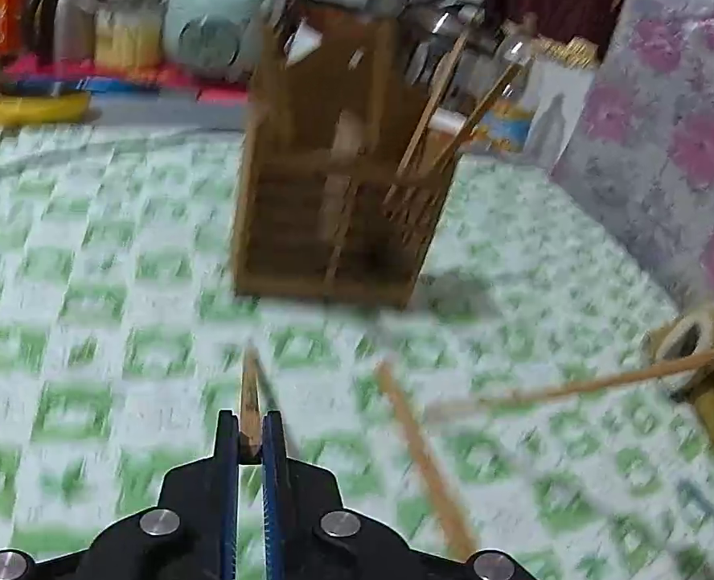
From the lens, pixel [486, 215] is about 628 mm away.
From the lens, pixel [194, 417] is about 253 mm away.
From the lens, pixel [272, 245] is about 339 mm away.
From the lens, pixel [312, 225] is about 339 mm away.
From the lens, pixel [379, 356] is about 343 mm away.
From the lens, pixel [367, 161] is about 322 mm away.
